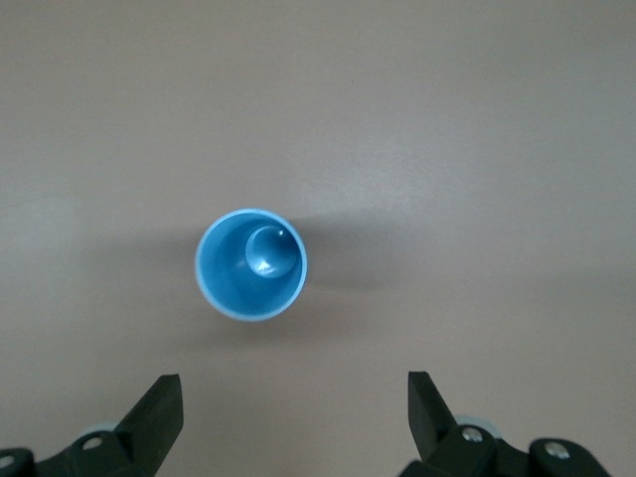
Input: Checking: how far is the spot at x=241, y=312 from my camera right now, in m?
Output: ~0.293 metres
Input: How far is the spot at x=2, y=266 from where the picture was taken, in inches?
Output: ~15.8 inches
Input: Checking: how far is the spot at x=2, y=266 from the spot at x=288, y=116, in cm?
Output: ~33.9 centimetres
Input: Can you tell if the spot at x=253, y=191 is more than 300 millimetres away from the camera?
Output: yes
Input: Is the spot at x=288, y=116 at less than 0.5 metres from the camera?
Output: yes
